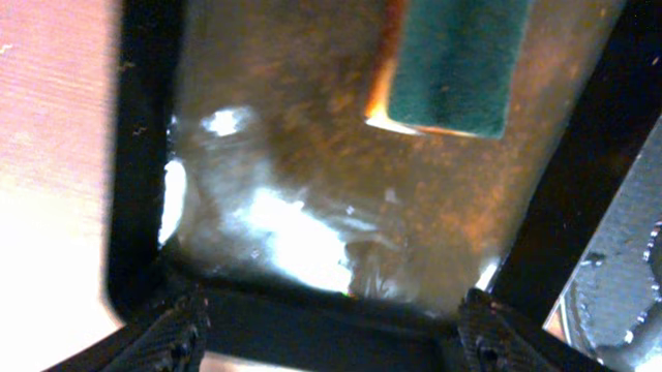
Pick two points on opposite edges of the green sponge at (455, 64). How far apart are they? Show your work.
Physical span ~ 4.7 cm
Edge pixels: (385, 48), (512, 77)
Apparent span = sqrt((512 - 385)**2 + (77 - 48)**2) = 130 px
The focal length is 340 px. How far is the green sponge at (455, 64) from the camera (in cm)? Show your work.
Distance from the camera = focal length * physical span / apparent span = 340 * 4.7 / 130 = 12.3 cm
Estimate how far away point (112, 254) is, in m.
0.136
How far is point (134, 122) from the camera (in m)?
0.128
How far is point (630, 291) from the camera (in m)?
0.179
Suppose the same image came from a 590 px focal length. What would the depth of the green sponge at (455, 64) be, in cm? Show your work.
Distance from the camera = focal length * physical span / apparent span = 590 * 4.7 / 130 = 21.3 cm
